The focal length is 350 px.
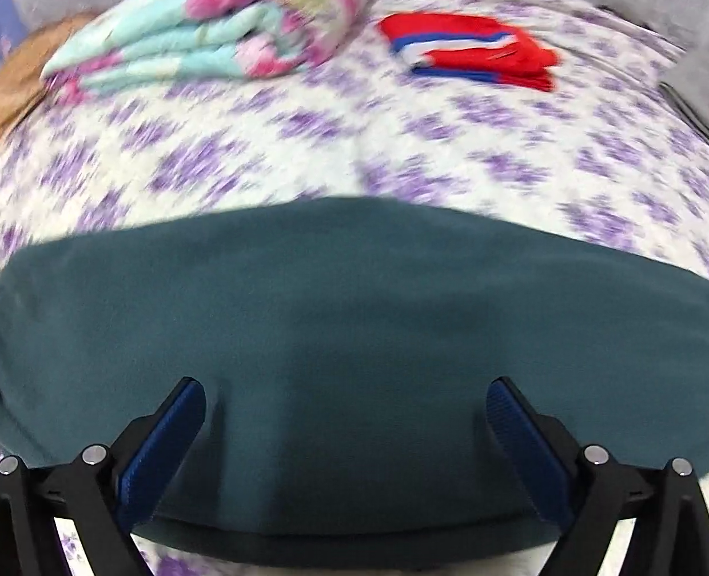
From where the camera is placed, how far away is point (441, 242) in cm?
19.4

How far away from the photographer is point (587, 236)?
211mm

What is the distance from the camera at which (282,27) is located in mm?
275

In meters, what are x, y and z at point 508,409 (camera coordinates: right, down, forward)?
(0.048, 0.037, 0.097)

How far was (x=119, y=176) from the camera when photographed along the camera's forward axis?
8.94 inches

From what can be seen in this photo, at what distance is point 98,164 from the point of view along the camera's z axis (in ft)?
0.775

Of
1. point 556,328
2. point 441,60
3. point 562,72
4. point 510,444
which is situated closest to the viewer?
point 510,444

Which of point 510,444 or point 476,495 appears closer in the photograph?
point 510,444

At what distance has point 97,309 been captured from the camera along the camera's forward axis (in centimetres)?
13.7

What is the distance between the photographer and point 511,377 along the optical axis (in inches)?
5.90

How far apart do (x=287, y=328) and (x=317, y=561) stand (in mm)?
98

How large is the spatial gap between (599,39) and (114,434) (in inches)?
32.16

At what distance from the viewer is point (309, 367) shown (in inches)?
5.58

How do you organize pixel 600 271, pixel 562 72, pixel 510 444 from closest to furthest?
pixel 510 444 < pixel 600 271 < pixel 562 72

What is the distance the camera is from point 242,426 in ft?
0.404

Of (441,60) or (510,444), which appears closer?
(510,444)

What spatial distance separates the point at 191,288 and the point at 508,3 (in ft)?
2.293

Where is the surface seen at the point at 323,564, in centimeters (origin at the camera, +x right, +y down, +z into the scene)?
(-1.1, 10.1, 9.8)

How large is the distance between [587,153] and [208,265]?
34.5 cm

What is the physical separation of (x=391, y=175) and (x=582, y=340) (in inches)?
6.42

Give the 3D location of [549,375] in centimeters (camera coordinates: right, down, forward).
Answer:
(9.6, 4.3, 15.1)

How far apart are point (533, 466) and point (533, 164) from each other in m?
0.256

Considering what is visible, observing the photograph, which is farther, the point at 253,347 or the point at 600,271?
the point at 600,271
